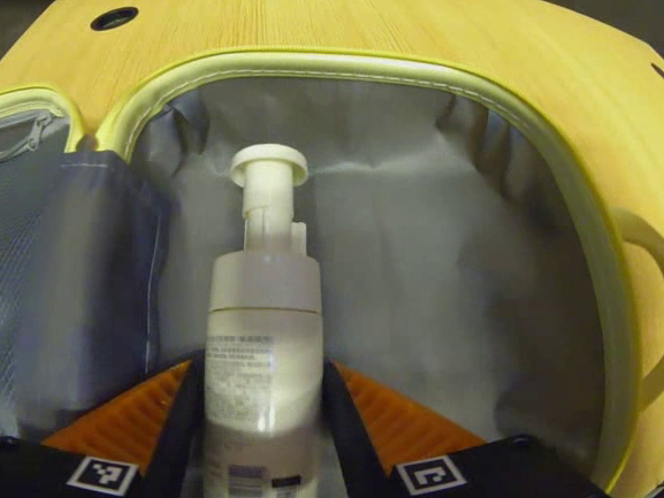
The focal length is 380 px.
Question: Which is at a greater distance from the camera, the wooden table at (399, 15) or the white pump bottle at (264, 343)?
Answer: wooden table

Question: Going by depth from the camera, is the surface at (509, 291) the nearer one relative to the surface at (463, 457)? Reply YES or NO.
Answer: NO

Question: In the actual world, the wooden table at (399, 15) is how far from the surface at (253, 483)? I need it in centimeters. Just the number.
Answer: 44.3

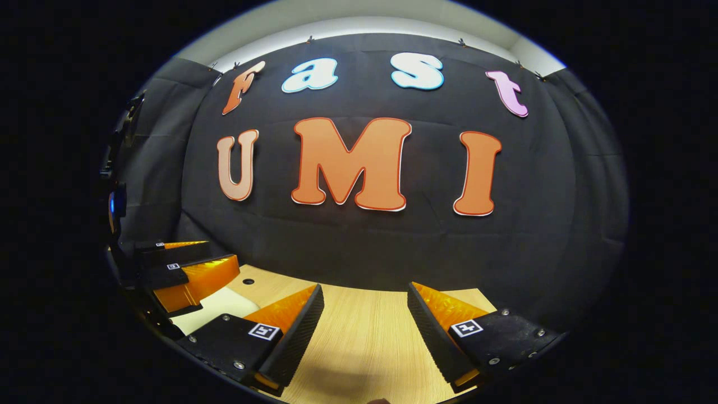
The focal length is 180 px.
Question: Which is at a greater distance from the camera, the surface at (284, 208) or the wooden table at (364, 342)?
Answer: surface at (284, 208)

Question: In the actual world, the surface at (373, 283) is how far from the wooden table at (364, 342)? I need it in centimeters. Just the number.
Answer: 27.5

